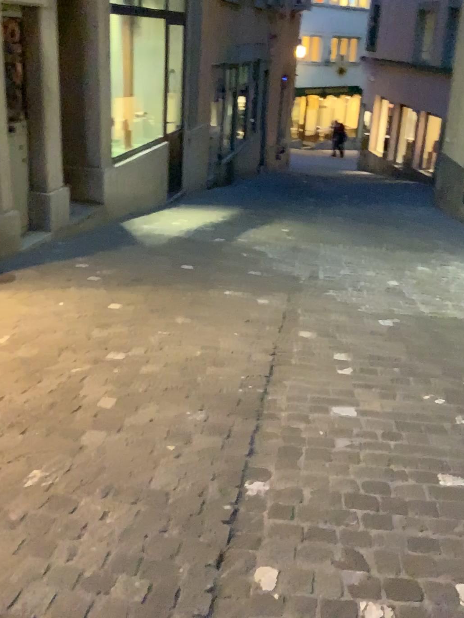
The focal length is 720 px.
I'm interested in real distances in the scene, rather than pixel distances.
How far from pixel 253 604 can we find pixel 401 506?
2.37ft

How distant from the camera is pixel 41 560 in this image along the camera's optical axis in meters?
2.04

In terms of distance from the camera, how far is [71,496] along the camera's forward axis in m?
2.36

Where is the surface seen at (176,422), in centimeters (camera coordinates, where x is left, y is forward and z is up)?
(23, 297, -47)

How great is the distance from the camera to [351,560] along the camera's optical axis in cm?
217

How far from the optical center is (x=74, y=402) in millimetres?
3055

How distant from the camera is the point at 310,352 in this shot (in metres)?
3.96

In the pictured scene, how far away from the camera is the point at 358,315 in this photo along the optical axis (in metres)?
4.70

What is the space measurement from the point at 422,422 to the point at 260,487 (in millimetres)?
925

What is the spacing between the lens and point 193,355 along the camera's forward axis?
374 cm

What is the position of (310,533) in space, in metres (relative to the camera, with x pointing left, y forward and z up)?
(-0.25, 2.30, -0.71)

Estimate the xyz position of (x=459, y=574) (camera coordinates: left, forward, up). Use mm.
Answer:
(-653, 2114, -764)

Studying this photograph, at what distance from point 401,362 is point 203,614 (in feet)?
7.37

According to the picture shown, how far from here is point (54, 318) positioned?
4.10m

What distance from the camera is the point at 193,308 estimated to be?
4.55 meters
